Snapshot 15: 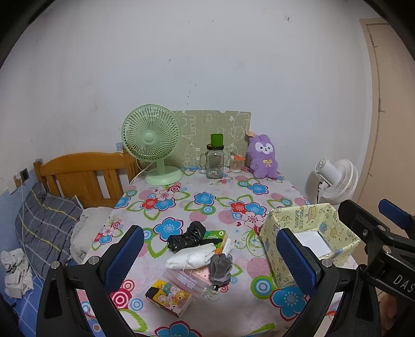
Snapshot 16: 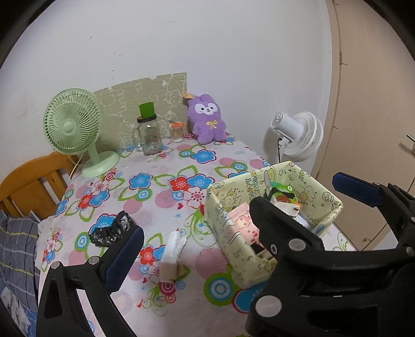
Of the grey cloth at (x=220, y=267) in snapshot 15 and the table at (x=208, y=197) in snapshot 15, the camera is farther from the table.
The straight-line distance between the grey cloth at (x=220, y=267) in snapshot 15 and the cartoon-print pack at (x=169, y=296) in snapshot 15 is 0.111 meters.
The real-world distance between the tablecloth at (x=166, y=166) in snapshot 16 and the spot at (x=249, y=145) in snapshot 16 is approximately 0.563 meters.
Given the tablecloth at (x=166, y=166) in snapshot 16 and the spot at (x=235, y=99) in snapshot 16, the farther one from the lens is the spot at (x=235, y=99) in snapshot 16.
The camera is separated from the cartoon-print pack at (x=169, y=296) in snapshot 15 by 0.222 meters.
